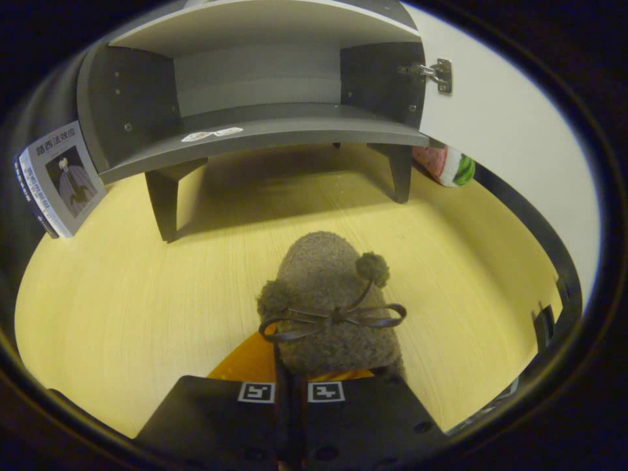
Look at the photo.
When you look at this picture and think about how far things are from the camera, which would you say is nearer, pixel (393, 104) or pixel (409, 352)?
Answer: Pixel (409, 352)
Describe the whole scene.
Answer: A wide, rounded view shows a dark gripper holding or touching a fuzzy slipper-like item with a bow and pom-poms, above a light wooden surface. Behind it is a small grey cabinet on legs with an open white door. A book stands to the left, and a red, white and green object sits behind the cabinet's right leg.
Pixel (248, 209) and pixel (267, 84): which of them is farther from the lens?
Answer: Pixel (267, 84)
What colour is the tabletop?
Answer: The tabletop is a pale yellow wood colour.
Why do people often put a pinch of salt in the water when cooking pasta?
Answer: The salt seasons the pasta as it cooks, so it tastes better.
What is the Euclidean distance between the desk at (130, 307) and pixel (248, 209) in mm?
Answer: Around 198 mm
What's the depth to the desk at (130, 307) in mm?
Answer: Around 149 mm
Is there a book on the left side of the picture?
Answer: Yes, a book with a picture on its cover is standing on the left.
